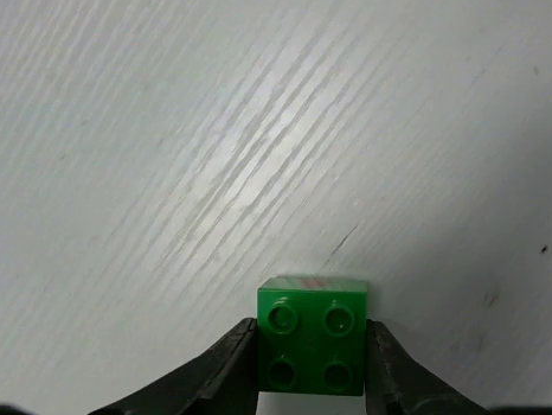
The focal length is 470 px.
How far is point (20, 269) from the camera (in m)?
0.16
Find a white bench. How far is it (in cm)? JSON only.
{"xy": [457, 131], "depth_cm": 14.4}
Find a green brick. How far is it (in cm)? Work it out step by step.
Location: (316, 330)
Edge pixels: (259, 333), (364, 337)
Size in the image = √((364 - 259)² + (337 - 333)²) = 105 px
Physical size ≈ 3.0 cm
Depth = focal length · physical size / size in the image = 470 · 3.0 / 105 = 13.4 cm
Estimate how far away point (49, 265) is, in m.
0.16
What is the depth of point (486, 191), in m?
0.15
